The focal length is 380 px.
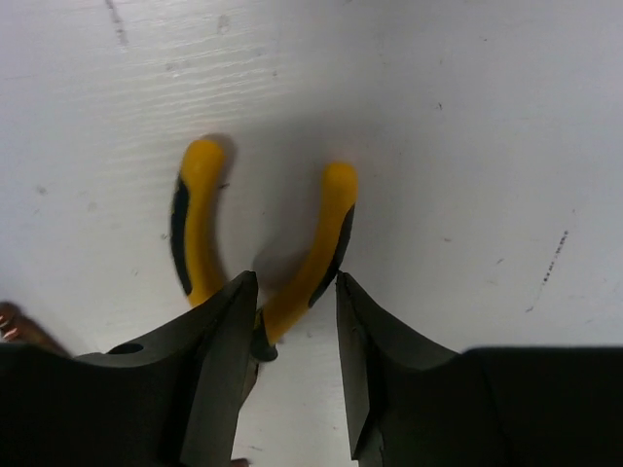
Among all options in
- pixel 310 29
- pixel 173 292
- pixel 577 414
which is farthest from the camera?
pixel 173 292

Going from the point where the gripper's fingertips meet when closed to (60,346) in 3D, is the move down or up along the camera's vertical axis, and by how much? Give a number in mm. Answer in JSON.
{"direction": "down", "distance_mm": 34}

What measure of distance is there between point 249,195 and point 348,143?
38mm

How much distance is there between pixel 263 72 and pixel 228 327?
0.072m

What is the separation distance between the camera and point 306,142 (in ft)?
0.401

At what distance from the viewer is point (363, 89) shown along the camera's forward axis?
0.371ft

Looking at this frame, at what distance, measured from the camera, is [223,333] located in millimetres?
94

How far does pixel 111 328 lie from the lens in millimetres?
172

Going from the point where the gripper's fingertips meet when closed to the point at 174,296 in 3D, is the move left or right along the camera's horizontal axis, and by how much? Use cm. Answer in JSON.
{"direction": "left", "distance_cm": 5.2}

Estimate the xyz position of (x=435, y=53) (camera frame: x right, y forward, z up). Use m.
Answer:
(0.035, 0.108, 0.053)

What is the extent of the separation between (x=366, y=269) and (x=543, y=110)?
0.082 m

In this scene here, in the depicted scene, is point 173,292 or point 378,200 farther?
point 173,292

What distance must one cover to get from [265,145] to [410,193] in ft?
0.174

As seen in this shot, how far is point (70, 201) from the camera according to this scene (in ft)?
0.434

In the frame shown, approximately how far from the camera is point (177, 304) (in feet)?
0.537

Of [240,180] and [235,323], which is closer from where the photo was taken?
[235,323]

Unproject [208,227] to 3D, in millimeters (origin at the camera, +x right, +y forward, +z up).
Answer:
(-38, 141, 4)

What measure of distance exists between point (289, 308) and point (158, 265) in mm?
55

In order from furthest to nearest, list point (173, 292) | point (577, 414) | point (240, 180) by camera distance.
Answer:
1. point (173, 292)
2. point (240, 180)
3. point (577, 414)

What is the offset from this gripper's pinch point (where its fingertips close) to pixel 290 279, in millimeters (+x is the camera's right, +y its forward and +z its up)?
(-2, 8, 0)

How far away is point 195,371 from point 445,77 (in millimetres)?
103

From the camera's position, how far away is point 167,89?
11.1cm

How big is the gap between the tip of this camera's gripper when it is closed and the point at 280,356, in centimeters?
5.7

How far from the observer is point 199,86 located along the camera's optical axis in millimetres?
111

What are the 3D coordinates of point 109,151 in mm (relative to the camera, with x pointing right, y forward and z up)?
(-65, 122, 28)

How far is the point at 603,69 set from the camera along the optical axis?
0.368ft
